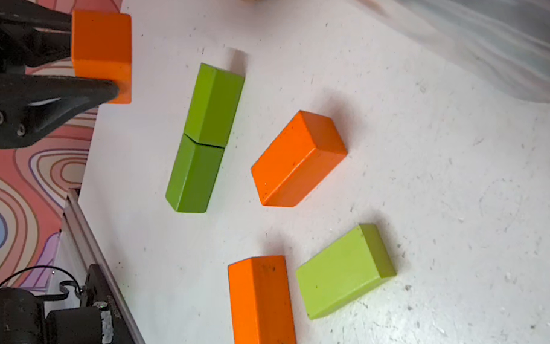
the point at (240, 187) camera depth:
34.4 cm.
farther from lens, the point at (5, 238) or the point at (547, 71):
The point at (5, 238).
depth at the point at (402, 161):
22.4 cm.
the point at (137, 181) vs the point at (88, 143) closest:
The point at (137, 181).
